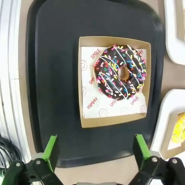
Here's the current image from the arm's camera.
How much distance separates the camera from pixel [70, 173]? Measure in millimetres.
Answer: Around 263 mm
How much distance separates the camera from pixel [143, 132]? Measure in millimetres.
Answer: Around 267 mm
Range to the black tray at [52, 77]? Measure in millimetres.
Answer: Around 216 mm
